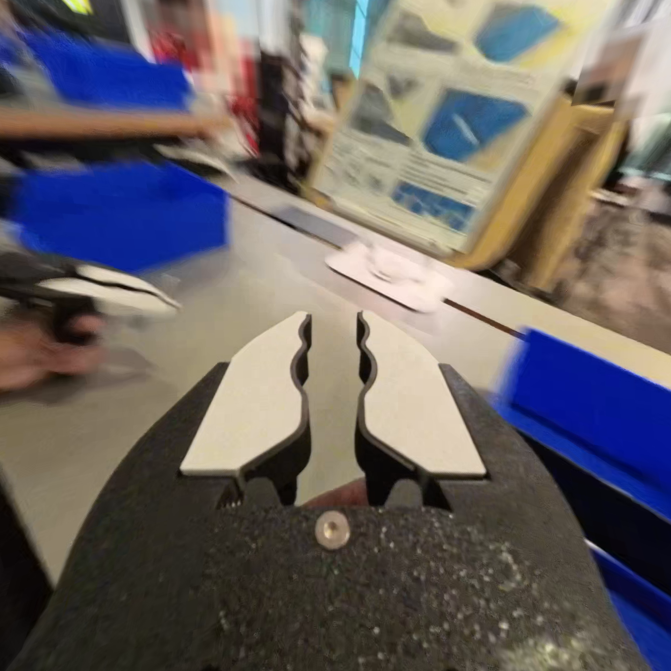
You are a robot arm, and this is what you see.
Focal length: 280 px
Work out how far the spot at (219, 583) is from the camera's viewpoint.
4.3 cm
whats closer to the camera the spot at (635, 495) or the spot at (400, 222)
The spot at (635, 495)
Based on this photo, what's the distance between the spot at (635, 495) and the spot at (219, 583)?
44.7 cm
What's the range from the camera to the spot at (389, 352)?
9.8 cm
